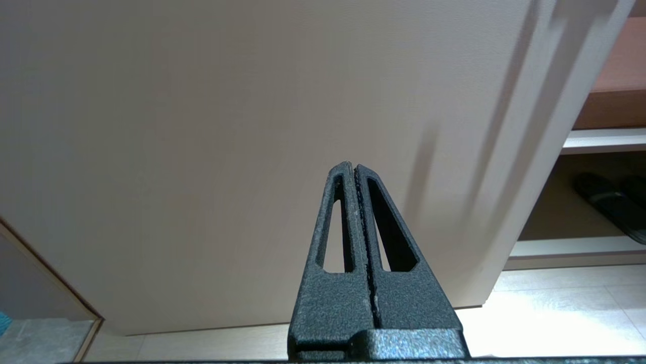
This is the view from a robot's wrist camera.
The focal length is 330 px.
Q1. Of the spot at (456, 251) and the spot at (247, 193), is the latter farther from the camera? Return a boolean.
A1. false

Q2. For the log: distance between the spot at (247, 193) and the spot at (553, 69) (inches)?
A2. 18.7 inches

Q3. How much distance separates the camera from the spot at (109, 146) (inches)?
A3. 18.2 inches

